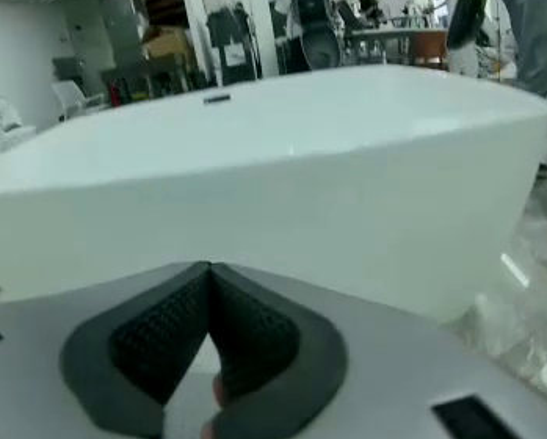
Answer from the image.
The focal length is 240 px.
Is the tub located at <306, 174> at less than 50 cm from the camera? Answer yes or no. Yes
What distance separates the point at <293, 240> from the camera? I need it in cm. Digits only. 35.5
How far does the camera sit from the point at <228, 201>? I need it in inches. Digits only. 12.0
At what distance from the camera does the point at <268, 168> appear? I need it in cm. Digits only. 29.0
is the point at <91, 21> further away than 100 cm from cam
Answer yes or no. Yes
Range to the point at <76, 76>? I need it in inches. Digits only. 108.4
